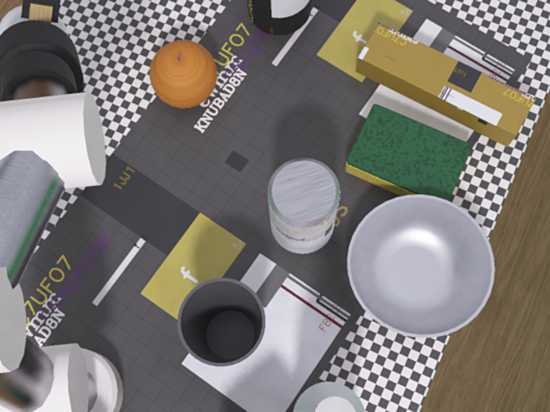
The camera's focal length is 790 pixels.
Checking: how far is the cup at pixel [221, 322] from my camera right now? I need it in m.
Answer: approx. 0.800 meters
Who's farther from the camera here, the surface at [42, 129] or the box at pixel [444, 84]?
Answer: the box at pixel [444, 84]
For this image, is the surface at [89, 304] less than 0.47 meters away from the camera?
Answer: no
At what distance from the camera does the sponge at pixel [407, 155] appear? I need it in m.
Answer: approx. 0.814 meters
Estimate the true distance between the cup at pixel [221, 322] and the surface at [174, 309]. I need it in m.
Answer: approx. 0.051 meters
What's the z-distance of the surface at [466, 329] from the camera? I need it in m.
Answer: approx. 1.446 meters
